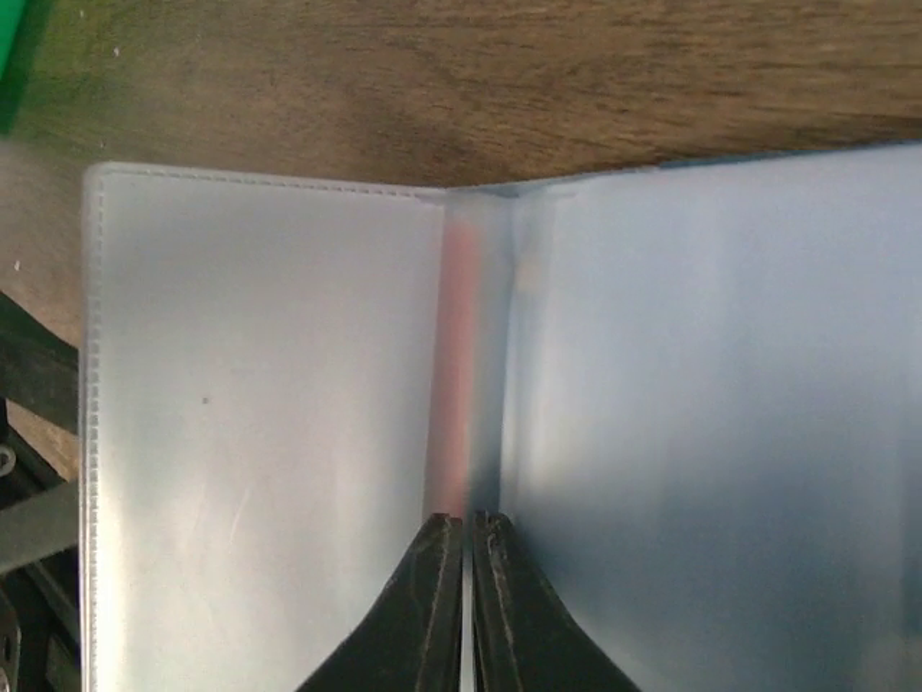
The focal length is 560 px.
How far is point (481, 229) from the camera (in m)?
0.091
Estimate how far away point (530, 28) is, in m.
0.096
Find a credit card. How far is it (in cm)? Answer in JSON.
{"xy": [458, 374], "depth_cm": 9.3}
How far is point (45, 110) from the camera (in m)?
0.209
